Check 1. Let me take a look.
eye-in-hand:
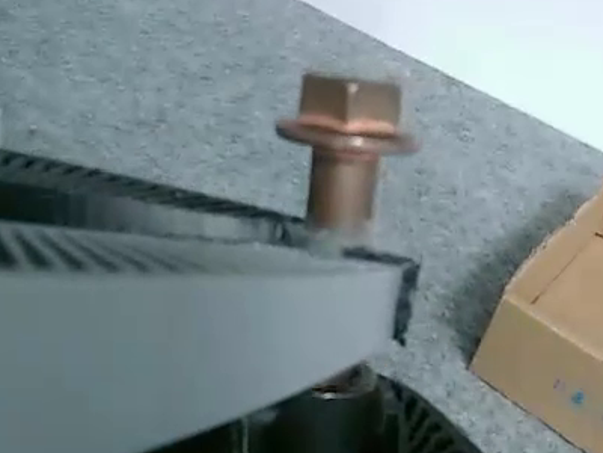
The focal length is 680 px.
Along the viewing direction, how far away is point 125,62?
~456mm.

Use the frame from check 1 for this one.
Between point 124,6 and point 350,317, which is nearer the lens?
Point 350,317.

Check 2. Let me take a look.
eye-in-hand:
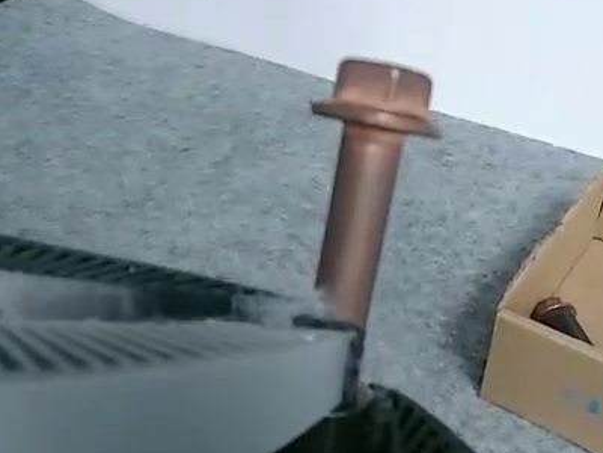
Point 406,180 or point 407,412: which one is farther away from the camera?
Point 406,180.

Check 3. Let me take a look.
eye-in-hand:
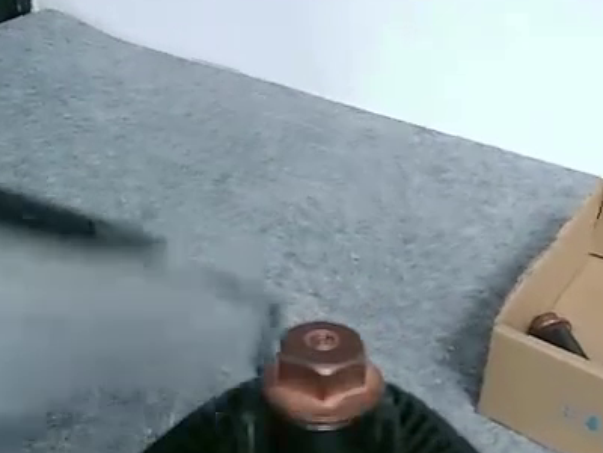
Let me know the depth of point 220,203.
~438mm.

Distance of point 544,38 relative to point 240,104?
~248mm.

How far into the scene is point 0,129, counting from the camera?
~532mm.

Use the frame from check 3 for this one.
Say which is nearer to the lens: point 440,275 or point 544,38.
Point 440,275.

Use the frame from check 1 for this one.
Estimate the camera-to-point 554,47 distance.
~451mm.

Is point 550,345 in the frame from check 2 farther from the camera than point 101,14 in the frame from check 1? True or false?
False.

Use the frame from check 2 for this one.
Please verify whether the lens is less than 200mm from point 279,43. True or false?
False.

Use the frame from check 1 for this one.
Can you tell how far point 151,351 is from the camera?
~67mm.

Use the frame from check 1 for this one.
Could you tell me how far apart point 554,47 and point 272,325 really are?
~430mm.

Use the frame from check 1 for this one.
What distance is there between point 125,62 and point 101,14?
~70mm.

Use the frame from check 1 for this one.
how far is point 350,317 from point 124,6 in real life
~477mm.

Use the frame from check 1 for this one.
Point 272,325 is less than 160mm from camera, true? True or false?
True.

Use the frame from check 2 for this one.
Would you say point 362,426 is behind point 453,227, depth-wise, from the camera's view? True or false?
False.

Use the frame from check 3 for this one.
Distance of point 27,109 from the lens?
~563mm.

